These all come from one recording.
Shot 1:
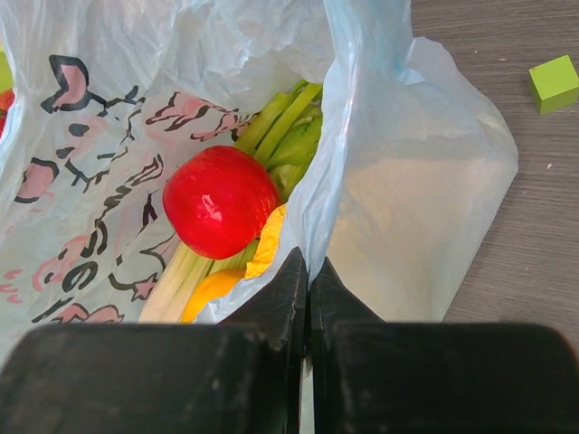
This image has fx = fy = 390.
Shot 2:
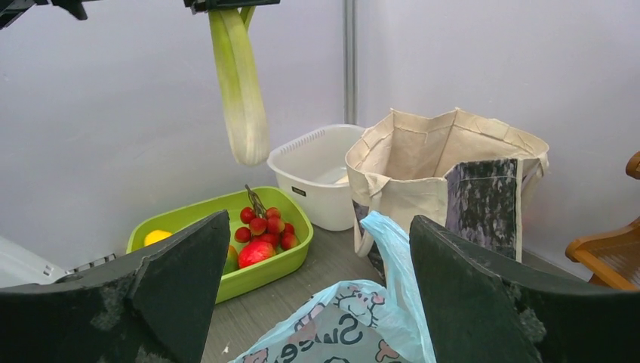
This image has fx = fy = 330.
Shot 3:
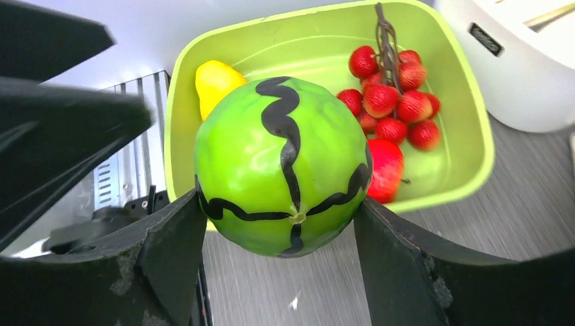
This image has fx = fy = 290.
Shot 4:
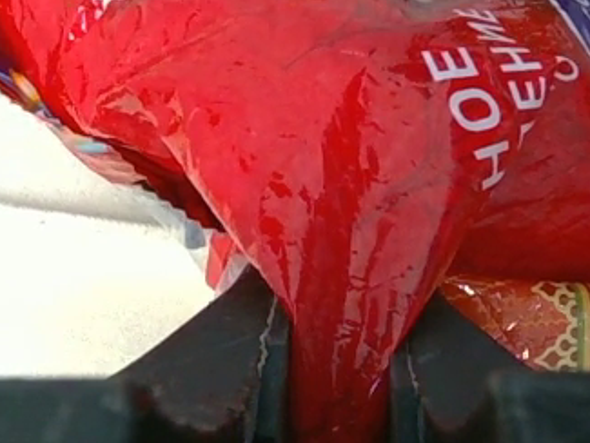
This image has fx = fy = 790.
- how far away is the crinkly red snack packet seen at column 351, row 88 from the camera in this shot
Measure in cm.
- 11 cm
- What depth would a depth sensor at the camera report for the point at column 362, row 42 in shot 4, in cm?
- 11 cm
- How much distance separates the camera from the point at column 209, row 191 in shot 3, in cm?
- 11 cm
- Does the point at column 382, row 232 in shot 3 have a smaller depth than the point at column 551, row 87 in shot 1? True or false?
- true
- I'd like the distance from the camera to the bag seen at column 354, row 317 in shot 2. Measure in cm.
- 39 cm
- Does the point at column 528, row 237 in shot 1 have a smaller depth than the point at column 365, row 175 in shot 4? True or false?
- false
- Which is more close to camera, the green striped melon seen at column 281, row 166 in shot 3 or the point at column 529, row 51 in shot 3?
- the green striped melon seen at column 281, row 166 in shot 3
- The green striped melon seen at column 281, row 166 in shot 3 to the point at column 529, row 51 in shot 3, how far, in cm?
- 30 cm
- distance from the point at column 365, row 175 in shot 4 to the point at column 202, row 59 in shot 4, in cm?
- 3 cm
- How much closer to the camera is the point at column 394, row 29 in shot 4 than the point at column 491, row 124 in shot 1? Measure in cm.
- 11 cm
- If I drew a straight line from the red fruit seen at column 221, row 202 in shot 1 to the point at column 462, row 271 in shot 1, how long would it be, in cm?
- 17 cm
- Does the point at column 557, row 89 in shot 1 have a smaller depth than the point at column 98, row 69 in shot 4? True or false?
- false
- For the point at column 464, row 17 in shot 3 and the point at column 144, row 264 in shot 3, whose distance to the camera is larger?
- the point at column 464, row 17 in shot 3
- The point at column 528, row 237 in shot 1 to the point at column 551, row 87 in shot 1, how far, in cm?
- 10 cm
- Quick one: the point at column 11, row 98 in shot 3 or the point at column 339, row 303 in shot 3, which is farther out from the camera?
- the point at column 339, row 303 in shot 3
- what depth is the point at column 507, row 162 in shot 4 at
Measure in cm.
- 11 cm
